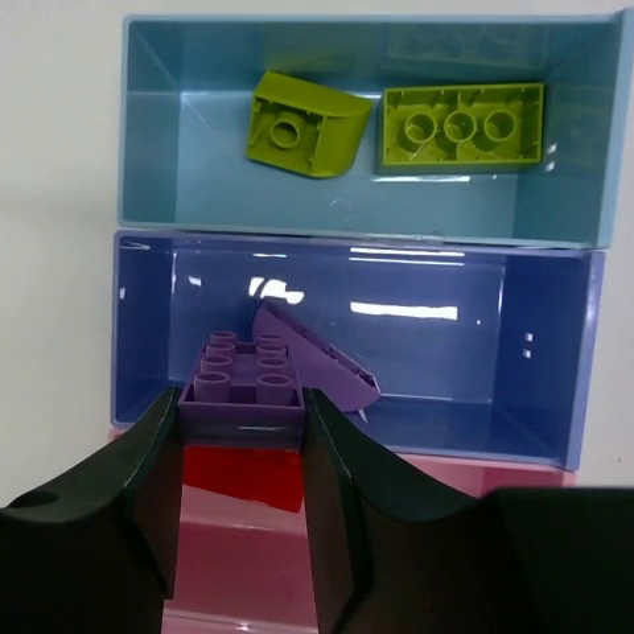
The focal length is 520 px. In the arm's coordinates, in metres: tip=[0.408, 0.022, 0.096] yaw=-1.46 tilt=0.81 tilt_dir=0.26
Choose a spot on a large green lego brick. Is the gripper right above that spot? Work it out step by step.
Large green lego brick: pixel (437, 126)
Where the gripper would land: (242, 398)
Offset right in the image ≈ 0.071 m
Offset up in the image ≈ 0.101 m
Image right, in the arm's axes = (cos(yaw), sin(yaw)) = (cos(-1.46), sin(-1.46)) = (0.111, -0.994)
Image up, in the arm's axes = (-sin(yaw), cos(yaw)) = (0.994, 0.111)
Move = offset right × image right + offset up × image up = 0.071 × (0.111, -0.994) + 0.101 × (0.994, 0.111) = (0.108, -0.059) m
Target = tip + move = (0.408, 0.022) + (0.108, -0.059) = (0.516, -0.037) m
Distance to move = √(0.108² + (-0.059)²) = 0.123 m
Lined up (within 0.02 m)? 0.123 ≥ 0.02, so no
